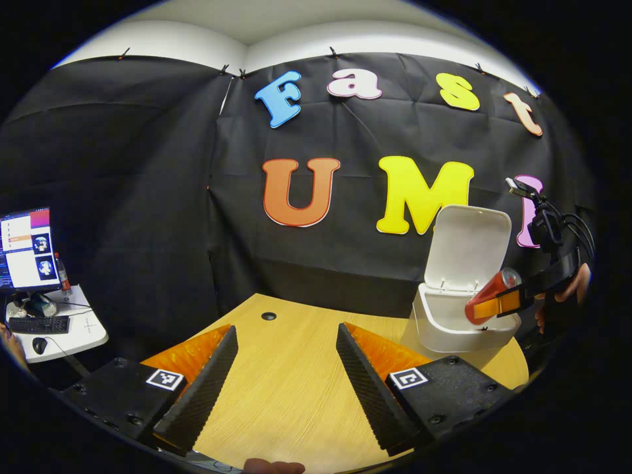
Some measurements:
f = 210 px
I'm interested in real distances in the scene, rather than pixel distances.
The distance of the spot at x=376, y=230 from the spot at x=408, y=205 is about 14 cm.
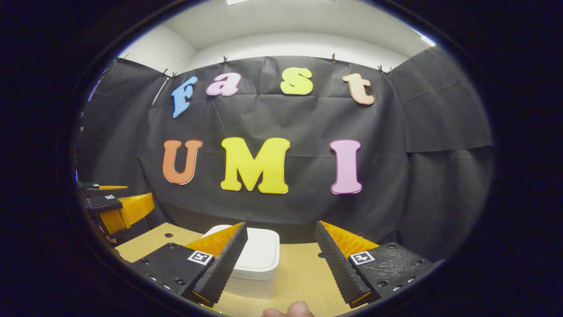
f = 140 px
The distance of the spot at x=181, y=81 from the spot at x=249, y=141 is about 89 cm.
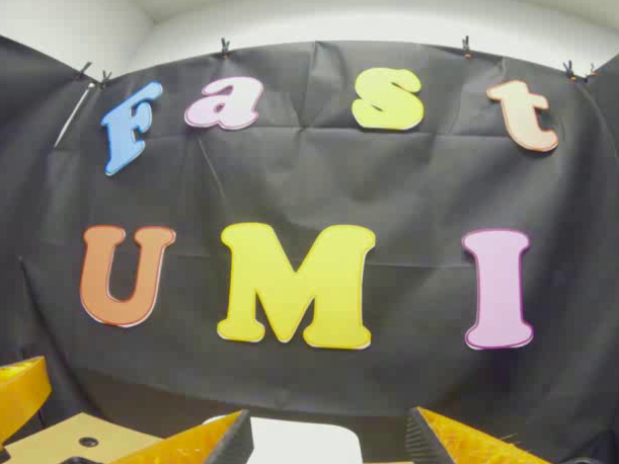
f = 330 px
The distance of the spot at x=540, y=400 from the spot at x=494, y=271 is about 40 cm.
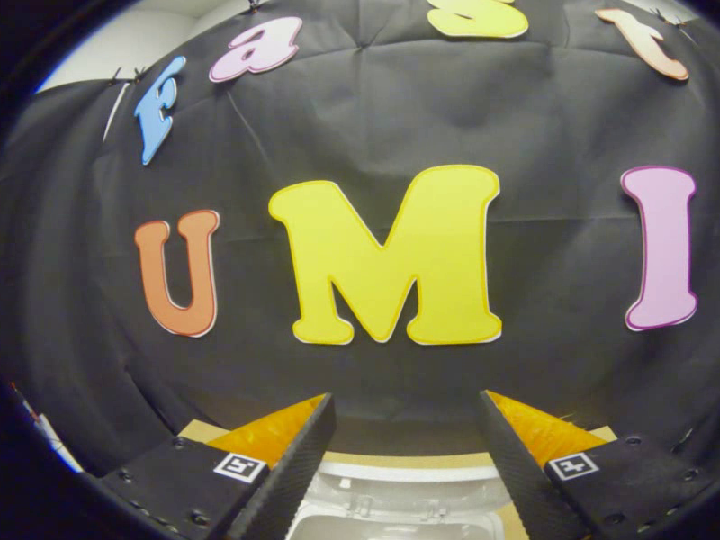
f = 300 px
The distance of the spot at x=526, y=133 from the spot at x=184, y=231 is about 65 cm.
